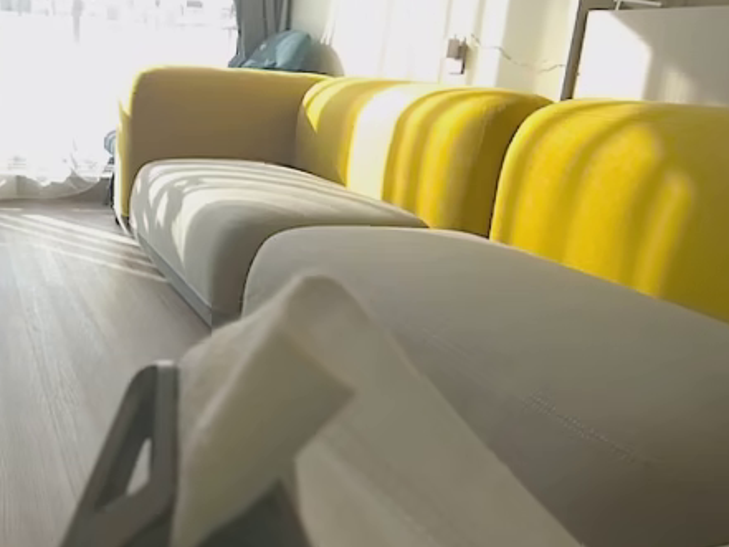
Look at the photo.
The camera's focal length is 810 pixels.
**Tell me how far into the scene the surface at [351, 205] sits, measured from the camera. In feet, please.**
6.9 feet

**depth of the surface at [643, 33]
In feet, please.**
6.9 feet

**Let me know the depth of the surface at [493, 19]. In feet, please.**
8.7 feet

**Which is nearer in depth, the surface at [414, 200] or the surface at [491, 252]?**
the surface at [491, 252]

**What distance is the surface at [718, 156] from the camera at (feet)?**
5.0 feet

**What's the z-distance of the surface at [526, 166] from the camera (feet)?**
6.5 feet

